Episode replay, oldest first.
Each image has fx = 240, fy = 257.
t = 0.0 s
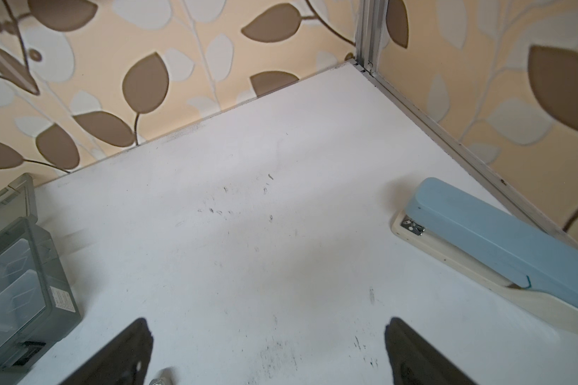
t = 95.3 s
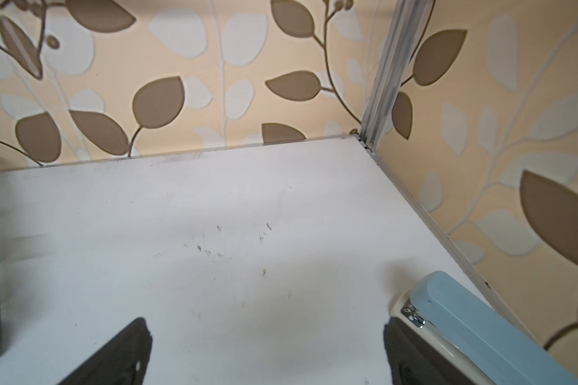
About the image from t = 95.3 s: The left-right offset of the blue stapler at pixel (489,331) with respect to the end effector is 179 millimetres right.
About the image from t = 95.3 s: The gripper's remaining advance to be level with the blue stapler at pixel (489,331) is 64 millimetres.
